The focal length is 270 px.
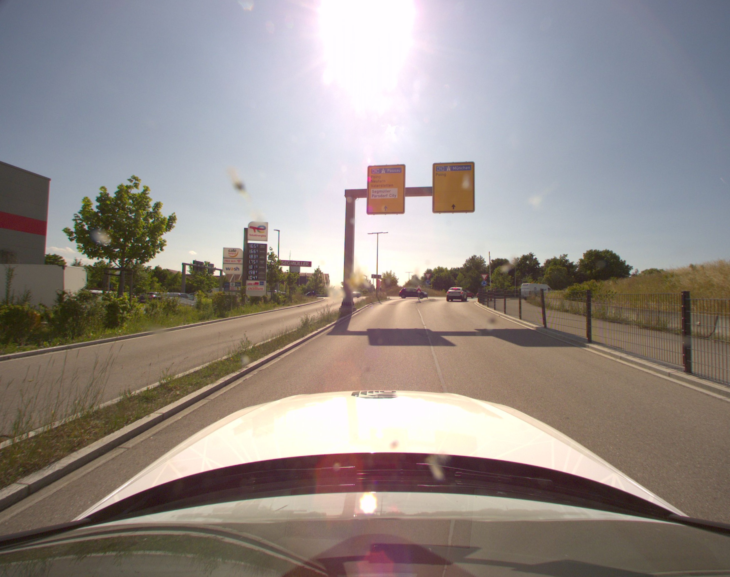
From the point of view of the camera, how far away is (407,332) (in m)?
9.31

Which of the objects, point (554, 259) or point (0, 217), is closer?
point (0, 217)

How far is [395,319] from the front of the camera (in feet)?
42.4

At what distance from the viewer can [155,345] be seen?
7.01 meters

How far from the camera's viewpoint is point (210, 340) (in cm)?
775

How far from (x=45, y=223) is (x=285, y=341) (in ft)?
79.9

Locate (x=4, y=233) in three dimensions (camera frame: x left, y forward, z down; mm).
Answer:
(23067, 17229, -3306)

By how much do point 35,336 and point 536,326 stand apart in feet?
47.8

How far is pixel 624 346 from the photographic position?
270 inches

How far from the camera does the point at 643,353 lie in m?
6.05

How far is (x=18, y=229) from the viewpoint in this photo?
17897 millimetres

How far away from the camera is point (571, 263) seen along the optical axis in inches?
2961

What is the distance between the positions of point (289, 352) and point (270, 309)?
11369mm

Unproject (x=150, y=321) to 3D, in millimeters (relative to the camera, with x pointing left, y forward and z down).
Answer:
(8210, 10216, 1260)

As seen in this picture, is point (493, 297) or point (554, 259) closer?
point (493, 297)

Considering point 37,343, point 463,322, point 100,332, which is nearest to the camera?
point 37,343

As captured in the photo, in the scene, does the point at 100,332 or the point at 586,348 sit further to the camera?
the point at 100,332

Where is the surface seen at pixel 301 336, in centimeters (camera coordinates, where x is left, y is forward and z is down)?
(209, 837, 149)

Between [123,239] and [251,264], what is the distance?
30.0 feet

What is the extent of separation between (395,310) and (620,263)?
264 ft

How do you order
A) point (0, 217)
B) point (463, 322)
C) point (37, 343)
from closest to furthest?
1. point (37, 343)
2. point (463, 322)
3. point (0, 217)

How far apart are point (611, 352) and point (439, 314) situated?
923 cm

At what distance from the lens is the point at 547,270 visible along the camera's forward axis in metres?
68.0
